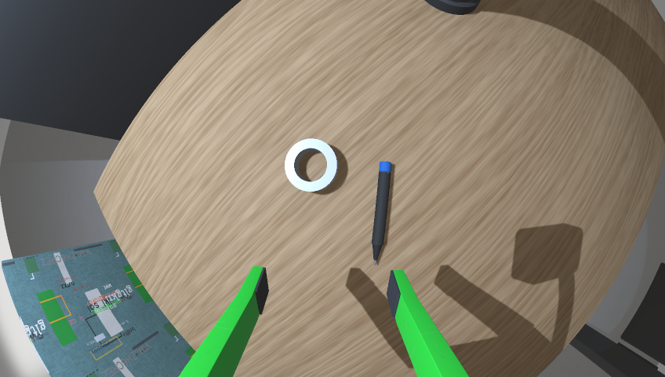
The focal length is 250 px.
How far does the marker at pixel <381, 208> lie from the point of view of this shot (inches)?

9.4 inches

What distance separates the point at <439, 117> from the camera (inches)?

9.6 inches

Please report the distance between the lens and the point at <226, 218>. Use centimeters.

26.7 centimeters

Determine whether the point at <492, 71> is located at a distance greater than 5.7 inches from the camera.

yes

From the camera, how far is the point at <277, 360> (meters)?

0.262 meters

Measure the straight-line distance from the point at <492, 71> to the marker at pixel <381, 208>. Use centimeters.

21.2 centimeters

